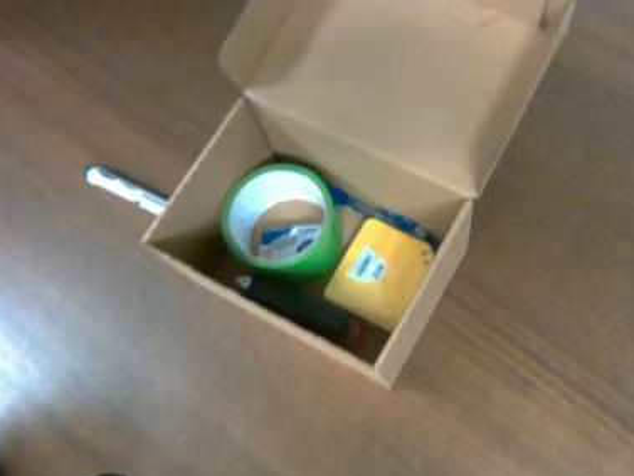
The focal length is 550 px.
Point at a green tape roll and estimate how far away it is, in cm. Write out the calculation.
Position in the image: (280, 184)
Endpoints: (221, 221), (337, 221)
Apparent span = 337 - 221 = 116 px
True span ~ 9.4 cm
Depth = focal length * true span / apparent span = 550 * 9.4 / 116 = 44.6 cm
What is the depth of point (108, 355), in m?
0.465
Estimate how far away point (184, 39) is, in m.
0.547
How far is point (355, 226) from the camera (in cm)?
47.2
